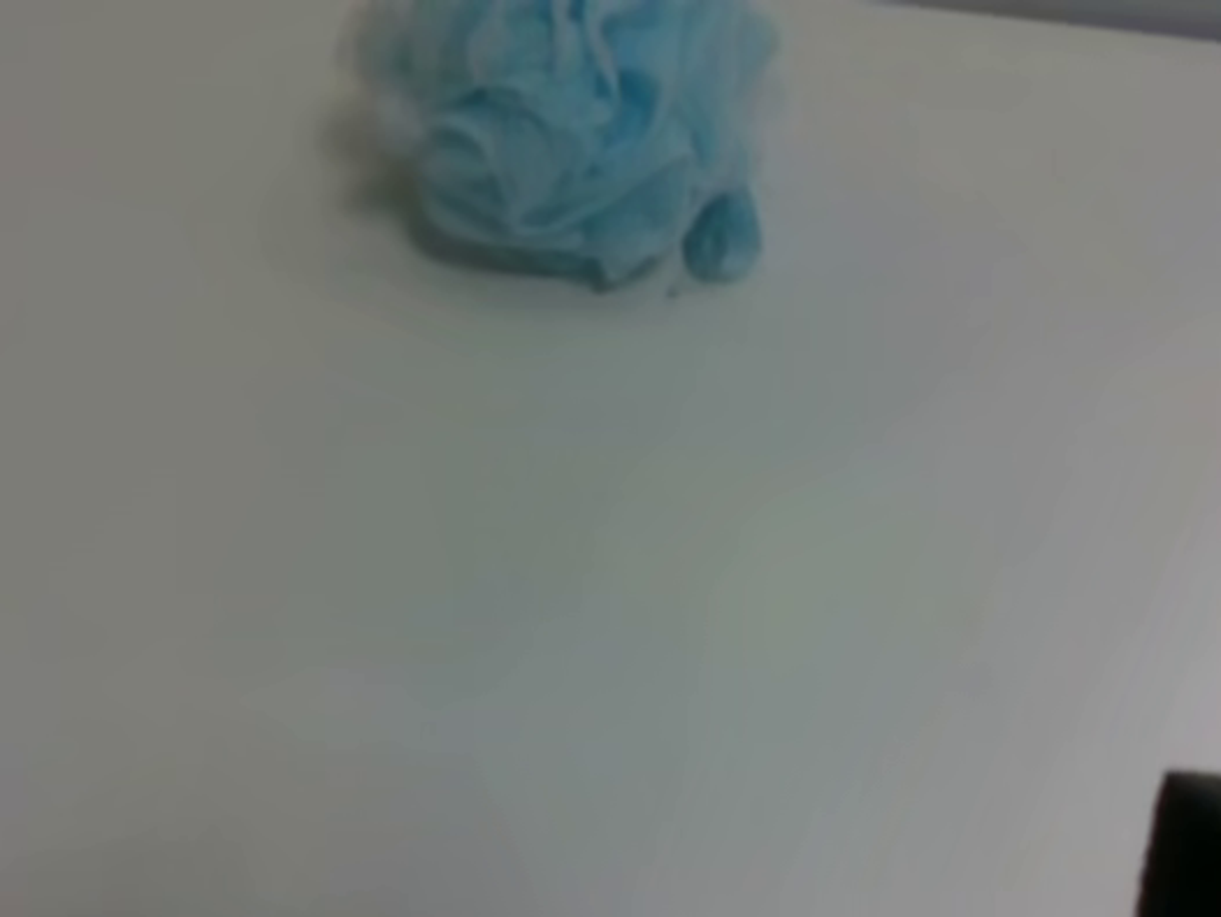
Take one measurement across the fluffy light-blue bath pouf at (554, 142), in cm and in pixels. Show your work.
Actual span ≈ 12.9 cm
Edges: (381, 142), (748, 142)
Apparent span = 748 - 381 = 367 px
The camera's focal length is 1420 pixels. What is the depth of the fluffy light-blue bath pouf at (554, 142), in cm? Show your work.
Distance = focal length * actual span / apparent span = 1420 * 12.9 / 367 = 49.9 cm
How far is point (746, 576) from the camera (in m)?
0.451
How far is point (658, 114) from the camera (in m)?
0.465
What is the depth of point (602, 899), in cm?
38.9
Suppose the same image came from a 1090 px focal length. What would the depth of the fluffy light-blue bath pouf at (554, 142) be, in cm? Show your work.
Distance = focal length * actual span / apparent span = 1090 * 12.9 / 367 = 38.3 cm
